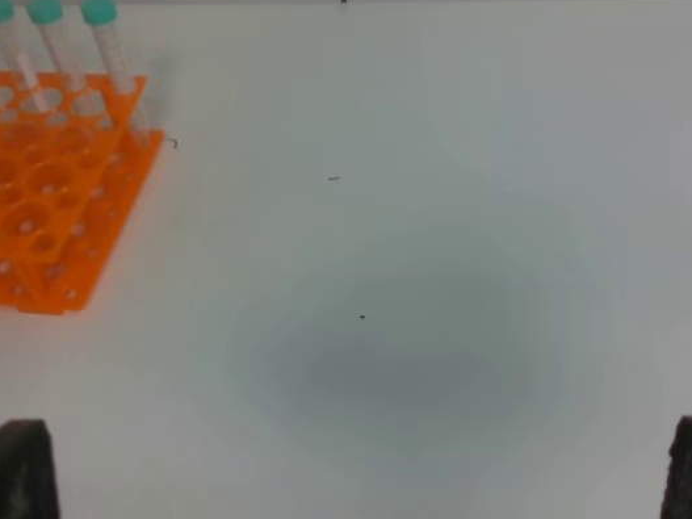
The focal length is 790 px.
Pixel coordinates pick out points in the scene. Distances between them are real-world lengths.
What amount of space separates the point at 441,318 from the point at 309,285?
83mm

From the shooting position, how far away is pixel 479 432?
40.9 centimetres

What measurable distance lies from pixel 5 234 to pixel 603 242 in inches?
13.98

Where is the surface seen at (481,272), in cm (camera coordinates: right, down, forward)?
(8.2, 0.8, 48.3)

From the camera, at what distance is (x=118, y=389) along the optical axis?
0.438 m

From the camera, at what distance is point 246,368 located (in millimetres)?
443

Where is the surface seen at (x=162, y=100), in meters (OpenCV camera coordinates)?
(-0.143, -0.124, 0.619)

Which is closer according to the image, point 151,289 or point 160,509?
point 160,509

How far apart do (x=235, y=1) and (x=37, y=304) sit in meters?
0.356

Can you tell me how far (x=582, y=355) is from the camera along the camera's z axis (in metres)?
0.439

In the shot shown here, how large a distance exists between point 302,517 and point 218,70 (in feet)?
1.276

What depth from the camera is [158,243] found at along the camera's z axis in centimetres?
51.3

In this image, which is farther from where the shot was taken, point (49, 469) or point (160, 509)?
point (160, 509)

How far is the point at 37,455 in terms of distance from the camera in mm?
110

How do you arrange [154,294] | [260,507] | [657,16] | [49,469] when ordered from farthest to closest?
1. [657,16]
2. [154,294]
3. [260,507]
4. [49,469]

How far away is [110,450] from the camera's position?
16.25 inches

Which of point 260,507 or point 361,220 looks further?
point 361,220

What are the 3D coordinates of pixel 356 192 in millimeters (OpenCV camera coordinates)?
(7, -45, 537)

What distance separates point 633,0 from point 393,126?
25.7 centimetres

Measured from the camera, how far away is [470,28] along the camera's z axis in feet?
2.175

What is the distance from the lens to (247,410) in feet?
1.393

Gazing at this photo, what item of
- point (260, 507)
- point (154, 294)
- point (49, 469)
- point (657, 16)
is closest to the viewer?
point (49, 469)

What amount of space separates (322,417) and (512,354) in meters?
0.112
